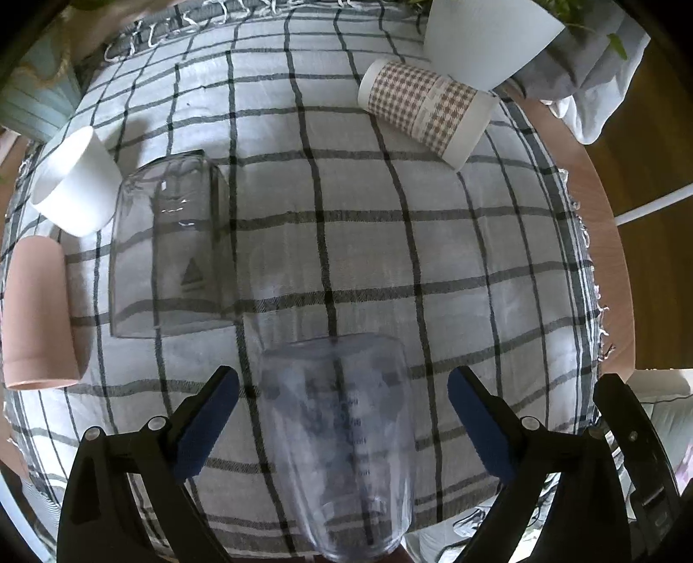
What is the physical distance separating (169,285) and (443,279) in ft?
0.54

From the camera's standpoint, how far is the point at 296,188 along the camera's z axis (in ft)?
0.55

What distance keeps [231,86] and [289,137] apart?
94 mm

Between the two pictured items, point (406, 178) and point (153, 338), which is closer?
point (153, 338)

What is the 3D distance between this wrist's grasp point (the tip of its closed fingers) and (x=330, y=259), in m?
0.07

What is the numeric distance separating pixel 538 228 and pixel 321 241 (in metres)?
0.20

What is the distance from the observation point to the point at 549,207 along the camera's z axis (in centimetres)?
20.4

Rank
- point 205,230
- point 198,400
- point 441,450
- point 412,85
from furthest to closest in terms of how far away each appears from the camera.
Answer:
point 441,450, point 412,85, point 205,230, point 198,400

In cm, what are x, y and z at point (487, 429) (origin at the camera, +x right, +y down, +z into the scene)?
(4.9, 4.6, 7.2)

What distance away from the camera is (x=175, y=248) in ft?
0.34

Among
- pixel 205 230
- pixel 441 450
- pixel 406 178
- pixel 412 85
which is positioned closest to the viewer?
pixel 205 230

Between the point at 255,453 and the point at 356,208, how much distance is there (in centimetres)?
17.2

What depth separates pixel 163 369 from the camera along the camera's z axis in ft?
0.45

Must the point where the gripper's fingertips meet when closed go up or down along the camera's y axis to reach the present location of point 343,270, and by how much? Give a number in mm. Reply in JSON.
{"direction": "up", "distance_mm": 49}

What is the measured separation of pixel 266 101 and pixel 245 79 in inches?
1.82

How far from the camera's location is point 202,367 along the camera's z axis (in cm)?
14.3

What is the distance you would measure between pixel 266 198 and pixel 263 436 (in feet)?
0.50

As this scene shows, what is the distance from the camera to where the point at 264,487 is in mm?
136

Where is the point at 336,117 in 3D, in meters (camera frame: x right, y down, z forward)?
(-0.005, -0.142, 0.180)

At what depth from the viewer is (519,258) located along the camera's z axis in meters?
0.19

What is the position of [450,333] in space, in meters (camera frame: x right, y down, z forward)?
(0.072, 0.027, 0.169)

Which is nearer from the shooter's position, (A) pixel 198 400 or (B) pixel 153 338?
(A) pixel 198 400

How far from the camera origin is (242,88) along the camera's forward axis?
172mm

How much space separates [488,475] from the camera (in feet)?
0.52

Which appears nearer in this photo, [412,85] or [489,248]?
[412,85]

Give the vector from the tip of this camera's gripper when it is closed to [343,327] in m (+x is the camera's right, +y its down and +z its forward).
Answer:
(0.000, -0.015, 0.029)

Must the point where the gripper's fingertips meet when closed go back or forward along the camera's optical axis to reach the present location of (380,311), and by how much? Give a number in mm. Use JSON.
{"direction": "forward", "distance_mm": 33}
